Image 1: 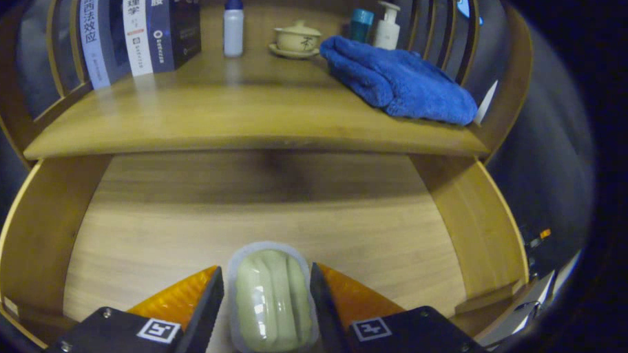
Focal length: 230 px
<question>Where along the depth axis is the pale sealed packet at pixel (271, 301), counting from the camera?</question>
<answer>Estimated at 13.1cm.</answer>
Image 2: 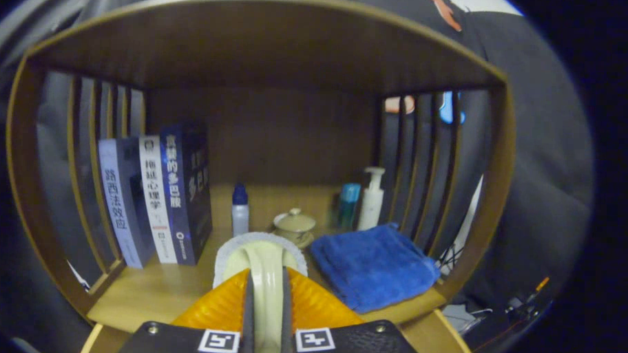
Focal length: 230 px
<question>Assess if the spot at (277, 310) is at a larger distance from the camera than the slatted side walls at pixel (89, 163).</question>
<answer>no</answer>
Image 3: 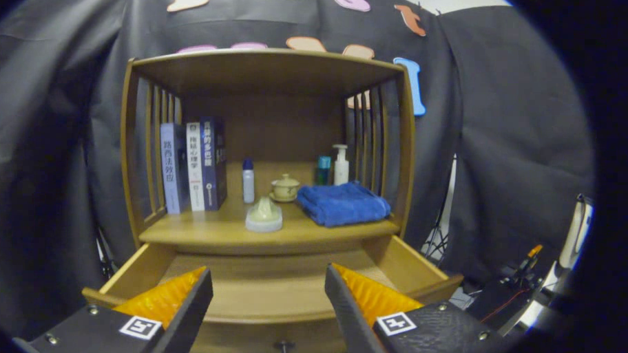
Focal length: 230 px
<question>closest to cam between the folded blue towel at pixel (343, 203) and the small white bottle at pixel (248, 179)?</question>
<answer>That would be the folded blue towel.</answer>
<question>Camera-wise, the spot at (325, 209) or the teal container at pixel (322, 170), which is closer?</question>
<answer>The spot at (325, 209), by the look of it.</answer>
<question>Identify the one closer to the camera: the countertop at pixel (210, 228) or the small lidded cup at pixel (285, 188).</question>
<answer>The countertop is nearer.</answer>
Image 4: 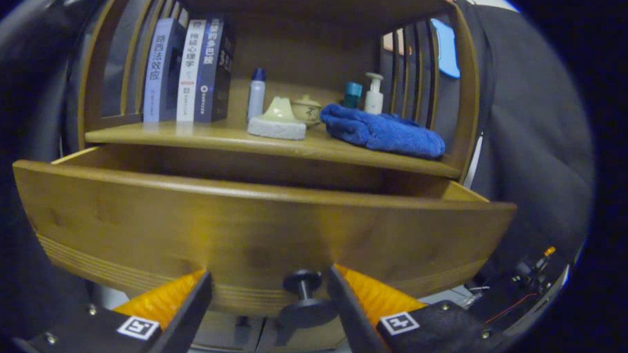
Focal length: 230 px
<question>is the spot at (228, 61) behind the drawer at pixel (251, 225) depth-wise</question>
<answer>yes</answer>
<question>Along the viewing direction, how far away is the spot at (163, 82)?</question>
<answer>Looks like 29.7cm.</answer>
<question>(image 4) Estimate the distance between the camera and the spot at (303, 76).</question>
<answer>Somewhere near 52.8cm.</answer>
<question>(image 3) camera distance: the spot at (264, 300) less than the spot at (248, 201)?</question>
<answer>yes</answer>
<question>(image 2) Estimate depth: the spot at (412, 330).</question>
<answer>21.1cm or so.</answer>
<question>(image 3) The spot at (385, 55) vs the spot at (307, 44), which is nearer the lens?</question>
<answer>It looks like the spot at (307, 44) is nearer.</answer>
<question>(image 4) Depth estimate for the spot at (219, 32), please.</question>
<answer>30.3cm or so.</answer>
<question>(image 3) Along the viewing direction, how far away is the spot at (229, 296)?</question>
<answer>Approximately 33.7cm.</answer>
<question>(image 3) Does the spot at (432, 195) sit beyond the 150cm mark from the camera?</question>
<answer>no</answer>
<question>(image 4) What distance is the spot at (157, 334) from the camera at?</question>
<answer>The spot at (157, 334) sits about 4.8cm away.</answer>
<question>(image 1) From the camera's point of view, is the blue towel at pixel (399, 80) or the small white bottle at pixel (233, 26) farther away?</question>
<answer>The small white bottle.</answer>
